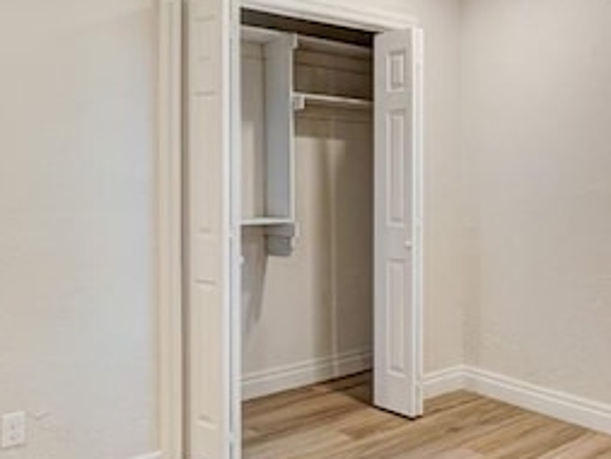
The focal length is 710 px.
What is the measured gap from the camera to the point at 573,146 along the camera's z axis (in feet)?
11.5

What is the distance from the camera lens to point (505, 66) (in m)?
3.87

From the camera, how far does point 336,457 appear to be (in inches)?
133

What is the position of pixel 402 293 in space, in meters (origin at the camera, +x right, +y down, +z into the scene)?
(0.54, 0.34, 3.82)

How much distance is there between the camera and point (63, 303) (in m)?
3.04

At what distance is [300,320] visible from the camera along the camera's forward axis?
461cm

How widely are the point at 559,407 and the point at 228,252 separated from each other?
1.92 m

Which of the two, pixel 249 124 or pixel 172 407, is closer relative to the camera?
pixel 172 407

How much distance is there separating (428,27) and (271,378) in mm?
2290

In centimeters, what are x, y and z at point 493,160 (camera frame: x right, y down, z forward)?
(110, -40, 398)

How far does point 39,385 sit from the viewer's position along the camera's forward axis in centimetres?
301

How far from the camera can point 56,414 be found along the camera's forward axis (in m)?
3.04

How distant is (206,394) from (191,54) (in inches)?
57.3

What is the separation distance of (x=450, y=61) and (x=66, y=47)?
83.2 inches

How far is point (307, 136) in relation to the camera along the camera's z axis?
4.59m

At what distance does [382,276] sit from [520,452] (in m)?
1.20

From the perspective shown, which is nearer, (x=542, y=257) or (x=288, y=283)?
(x=542, y=257)

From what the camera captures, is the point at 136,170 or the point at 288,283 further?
the point at 288,283

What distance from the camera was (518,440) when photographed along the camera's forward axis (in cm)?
339

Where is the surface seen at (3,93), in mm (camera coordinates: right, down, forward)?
(-1060, -508, 2881)

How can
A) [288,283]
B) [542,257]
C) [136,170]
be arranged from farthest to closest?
[288,283], [542,257], [136,170]

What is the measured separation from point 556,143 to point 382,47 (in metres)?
1.07

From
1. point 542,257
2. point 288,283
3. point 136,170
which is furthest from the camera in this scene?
point 288,283
